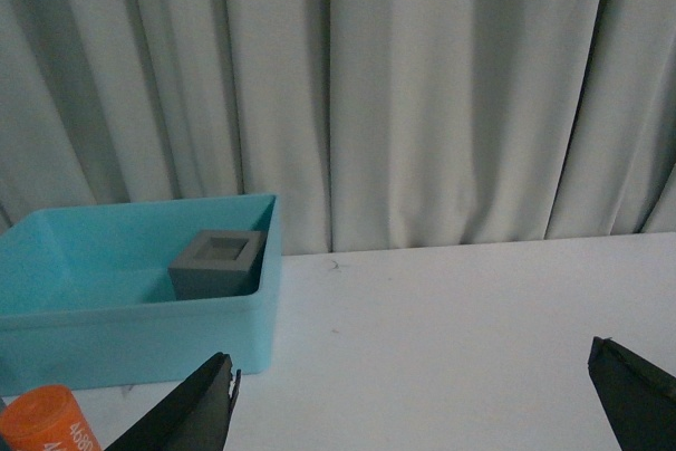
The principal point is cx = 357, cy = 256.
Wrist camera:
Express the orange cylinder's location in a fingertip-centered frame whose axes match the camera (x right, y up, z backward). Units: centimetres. [-22.8, -10.5, -21.3]
